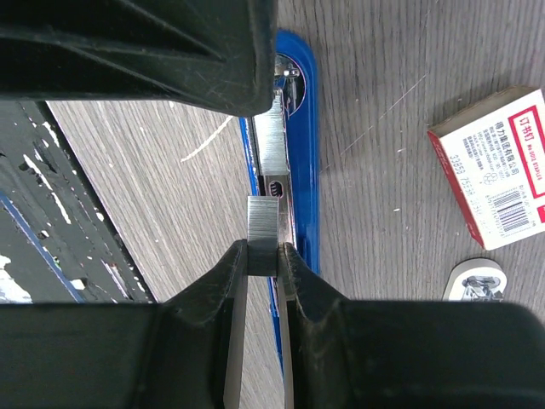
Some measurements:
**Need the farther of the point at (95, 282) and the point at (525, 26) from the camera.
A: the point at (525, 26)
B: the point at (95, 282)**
B

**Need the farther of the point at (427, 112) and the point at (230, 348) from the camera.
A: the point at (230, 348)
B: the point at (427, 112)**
B

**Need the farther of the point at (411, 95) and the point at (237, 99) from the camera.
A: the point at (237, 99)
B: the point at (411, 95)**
B

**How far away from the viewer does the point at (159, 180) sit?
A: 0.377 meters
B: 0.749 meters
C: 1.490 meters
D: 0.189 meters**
D

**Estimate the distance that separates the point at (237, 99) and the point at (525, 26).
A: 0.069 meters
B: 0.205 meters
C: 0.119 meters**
C

